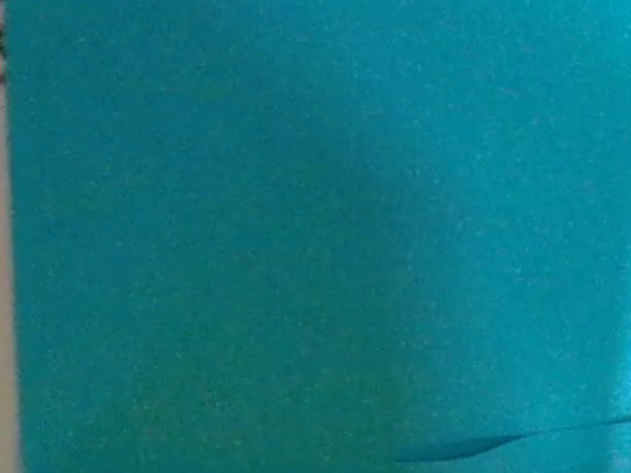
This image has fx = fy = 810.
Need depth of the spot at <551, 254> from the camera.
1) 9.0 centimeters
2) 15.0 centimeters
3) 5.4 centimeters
1
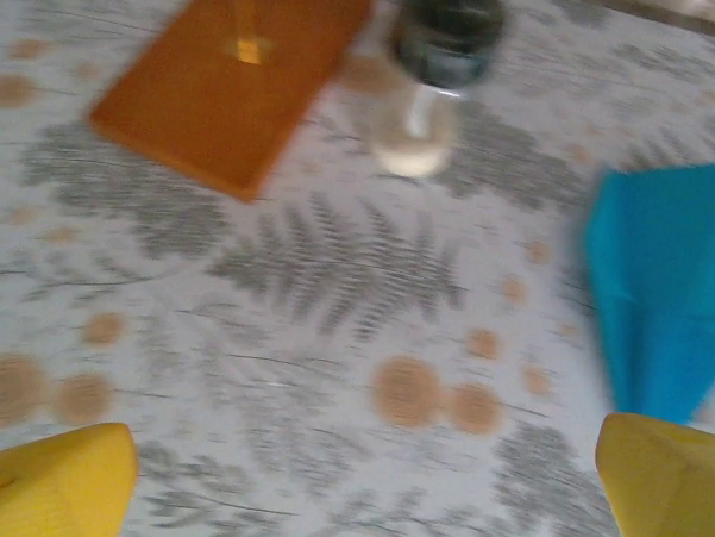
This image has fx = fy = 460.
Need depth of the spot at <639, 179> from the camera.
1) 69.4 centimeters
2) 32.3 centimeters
2
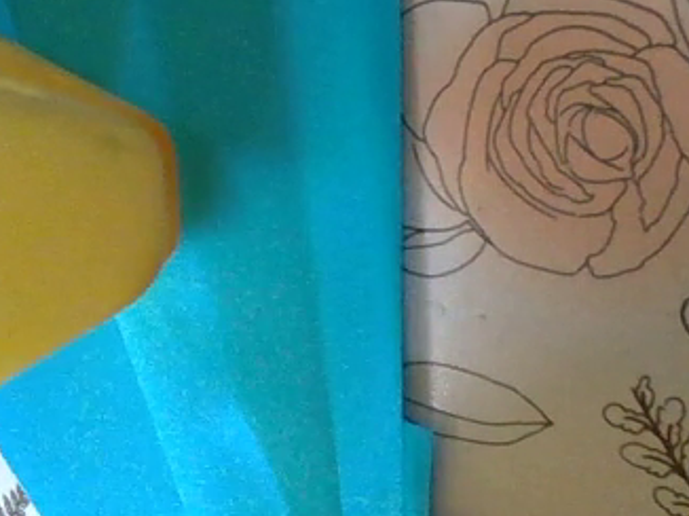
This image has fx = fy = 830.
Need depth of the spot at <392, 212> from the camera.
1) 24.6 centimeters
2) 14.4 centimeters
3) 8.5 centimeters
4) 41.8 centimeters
3
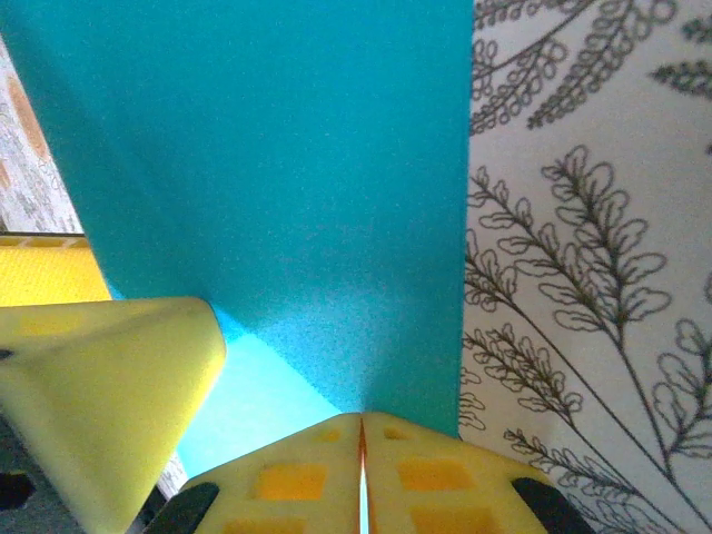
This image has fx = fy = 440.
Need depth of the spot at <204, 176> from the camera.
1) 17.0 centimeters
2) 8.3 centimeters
2
